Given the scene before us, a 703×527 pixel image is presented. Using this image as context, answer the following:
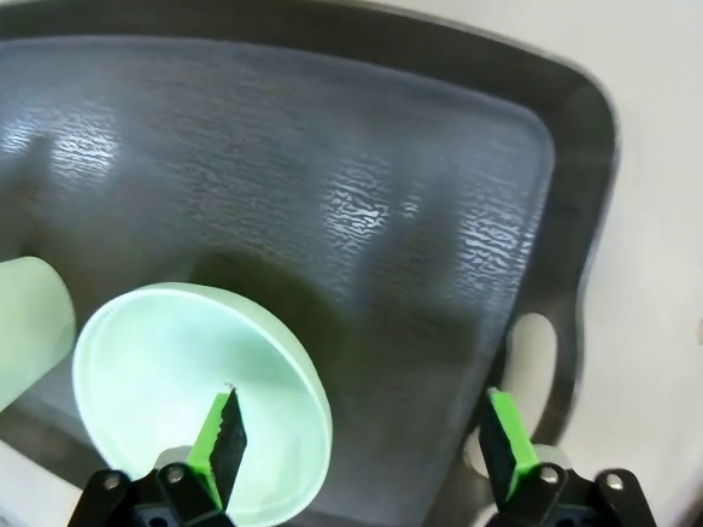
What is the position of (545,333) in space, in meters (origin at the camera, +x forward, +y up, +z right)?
(0.177, -0.030, 0.085)

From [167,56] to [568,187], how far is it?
19.0 cm

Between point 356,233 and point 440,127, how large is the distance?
0.058 meters

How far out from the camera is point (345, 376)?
0.203 meters

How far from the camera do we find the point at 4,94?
0.633 feet

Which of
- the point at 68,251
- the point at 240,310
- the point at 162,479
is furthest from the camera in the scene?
the point at 68,251

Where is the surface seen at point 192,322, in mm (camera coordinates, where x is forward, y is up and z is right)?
(176, -25, -68)

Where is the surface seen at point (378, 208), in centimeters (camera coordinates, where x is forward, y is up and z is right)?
(18.4, 2.3, 1.1)

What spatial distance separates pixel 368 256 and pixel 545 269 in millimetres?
77

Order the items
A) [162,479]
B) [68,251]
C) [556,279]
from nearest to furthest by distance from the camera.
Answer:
[162,479], [556,279], [68,251]

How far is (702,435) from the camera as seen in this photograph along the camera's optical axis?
0.192m

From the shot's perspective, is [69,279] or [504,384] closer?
[504,384]

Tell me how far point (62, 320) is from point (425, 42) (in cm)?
22.6

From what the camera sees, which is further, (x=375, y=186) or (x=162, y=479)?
(x=375, y=186)

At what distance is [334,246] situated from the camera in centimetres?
19.0

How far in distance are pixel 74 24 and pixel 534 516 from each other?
27.5 cm

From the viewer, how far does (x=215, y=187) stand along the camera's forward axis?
0.190m

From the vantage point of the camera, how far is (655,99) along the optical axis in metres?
0.161

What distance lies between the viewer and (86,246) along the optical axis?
0.204 m

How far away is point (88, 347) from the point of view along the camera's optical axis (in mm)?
155

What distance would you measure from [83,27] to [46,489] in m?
0.345

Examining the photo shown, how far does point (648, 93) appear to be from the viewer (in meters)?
0.161
